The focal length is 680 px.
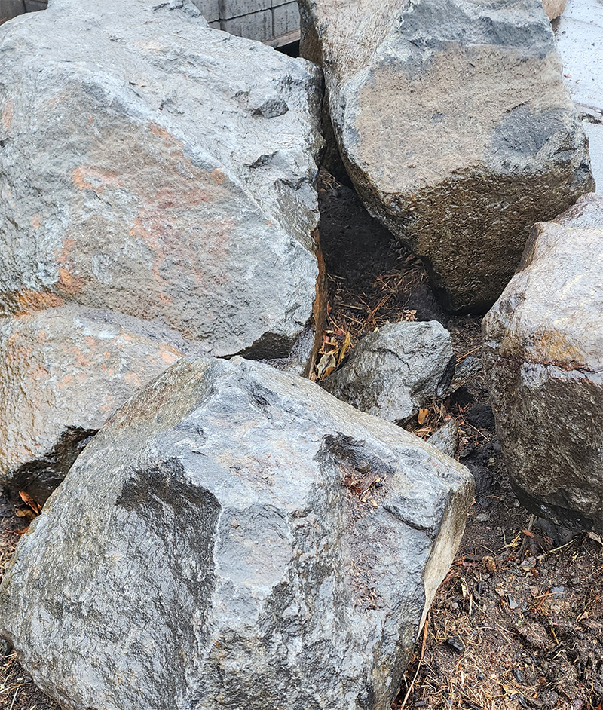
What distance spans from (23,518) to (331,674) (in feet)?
4.40

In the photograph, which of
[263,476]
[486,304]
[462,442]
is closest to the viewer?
[263,476]

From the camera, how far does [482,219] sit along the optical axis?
270 centimetres

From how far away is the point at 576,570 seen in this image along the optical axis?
208cm

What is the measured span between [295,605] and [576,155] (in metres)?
2.08

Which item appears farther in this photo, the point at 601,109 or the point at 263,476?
the point at 601,109

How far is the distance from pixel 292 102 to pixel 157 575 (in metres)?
2.10

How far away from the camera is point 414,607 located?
1545mm

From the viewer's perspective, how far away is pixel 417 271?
318 centimetres

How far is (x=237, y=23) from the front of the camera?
166 inches

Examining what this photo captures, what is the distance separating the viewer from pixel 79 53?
260 cm

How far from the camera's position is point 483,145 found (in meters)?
2.60

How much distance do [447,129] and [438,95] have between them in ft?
0.47

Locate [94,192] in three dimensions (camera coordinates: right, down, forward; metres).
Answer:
(-0.70, -0.55, 2.30)

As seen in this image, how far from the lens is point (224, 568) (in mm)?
1357

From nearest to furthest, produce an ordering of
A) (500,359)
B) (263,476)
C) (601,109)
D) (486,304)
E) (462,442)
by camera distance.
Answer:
1. (263,476)
2. (500,359)
3. (462,442)
4. (486,304)
5. (601,109)

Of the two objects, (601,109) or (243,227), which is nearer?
(243,227)

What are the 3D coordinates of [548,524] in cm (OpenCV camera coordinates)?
(80, 55, 220)

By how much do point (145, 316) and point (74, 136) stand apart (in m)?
0.66

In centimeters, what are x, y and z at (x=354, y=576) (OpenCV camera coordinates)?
(12, 49, 152)

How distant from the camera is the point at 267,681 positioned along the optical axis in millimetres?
1340

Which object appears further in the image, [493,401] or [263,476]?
[493,401]

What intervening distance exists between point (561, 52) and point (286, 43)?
1749 millimetres
